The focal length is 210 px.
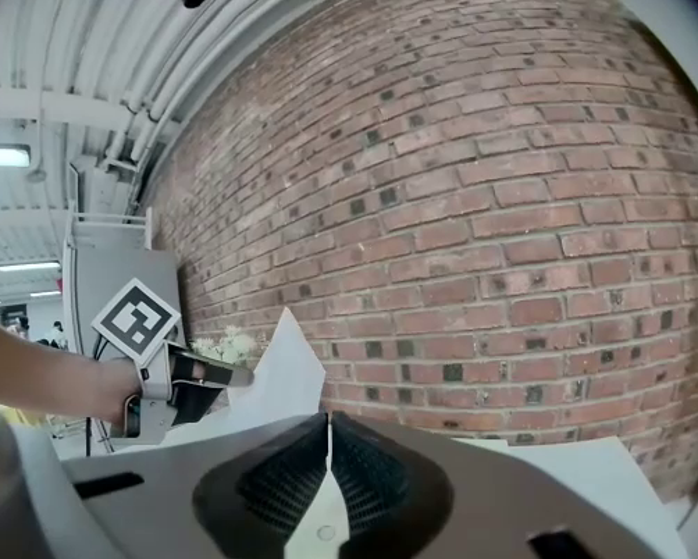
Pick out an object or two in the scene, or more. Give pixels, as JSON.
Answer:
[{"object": "raised paper", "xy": [284, 358]}]

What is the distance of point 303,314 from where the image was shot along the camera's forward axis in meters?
0.578

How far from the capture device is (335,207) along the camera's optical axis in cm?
53.7

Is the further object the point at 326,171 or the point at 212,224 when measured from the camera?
the point at 212,224

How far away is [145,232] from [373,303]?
5.389 feet

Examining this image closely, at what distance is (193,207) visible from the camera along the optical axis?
2.997 feet

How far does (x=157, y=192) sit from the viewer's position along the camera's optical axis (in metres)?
1.283

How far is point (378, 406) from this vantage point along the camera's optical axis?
0.467 meters

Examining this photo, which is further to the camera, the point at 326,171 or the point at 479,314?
the point at 326,171

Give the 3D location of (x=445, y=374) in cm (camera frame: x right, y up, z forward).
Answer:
(21.1, -20.0, 40.4)

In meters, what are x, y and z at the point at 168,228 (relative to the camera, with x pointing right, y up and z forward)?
(-1.150, 0.364, 1.093)

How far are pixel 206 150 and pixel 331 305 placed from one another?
1.076 m

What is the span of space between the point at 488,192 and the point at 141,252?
1.278 meters

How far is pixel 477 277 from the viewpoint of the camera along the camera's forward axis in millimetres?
389

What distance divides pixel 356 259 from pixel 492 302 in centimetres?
31.1

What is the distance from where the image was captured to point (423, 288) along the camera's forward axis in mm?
437

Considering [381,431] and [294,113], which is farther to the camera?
[294,113]

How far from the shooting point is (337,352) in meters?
0.527
